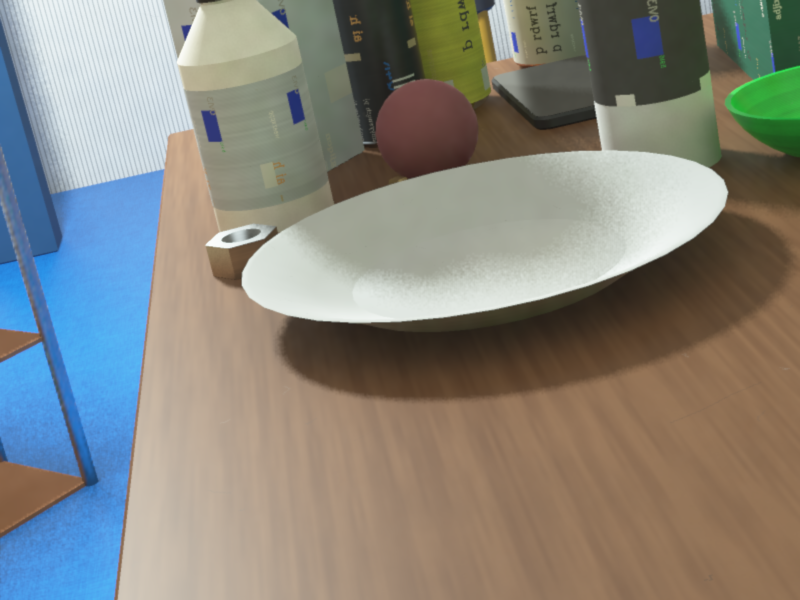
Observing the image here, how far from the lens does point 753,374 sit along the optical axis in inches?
22.51

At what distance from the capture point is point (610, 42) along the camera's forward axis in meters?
0.796

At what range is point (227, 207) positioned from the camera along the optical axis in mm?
868

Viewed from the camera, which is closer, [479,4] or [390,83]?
[390,83]

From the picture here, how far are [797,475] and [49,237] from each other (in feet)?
9.745

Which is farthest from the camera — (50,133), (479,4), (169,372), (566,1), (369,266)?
(50,133)

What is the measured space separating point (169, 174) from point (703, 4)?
119.69 inches

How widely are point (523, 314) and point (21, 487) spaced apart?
5.467ft

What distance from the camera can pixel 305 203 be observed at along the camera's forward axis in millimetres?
867

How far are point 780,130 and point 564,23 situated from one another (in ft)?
1.155

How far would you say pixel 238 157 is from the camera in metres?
0.852

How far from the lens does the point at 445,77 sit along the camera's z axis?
1.024m

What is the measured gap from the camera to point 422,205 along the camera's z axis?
0.806 m

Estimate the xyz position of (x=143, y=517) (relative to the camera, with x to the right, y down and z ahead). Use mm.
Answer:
(-89, 76, 562)

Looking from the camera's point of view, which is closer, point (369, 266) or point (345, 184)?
point (369, 266)

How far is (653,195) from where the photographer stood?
748mm

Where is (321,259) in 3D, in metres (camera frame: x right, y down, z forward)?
(-0.037, -0.019, 0.762)
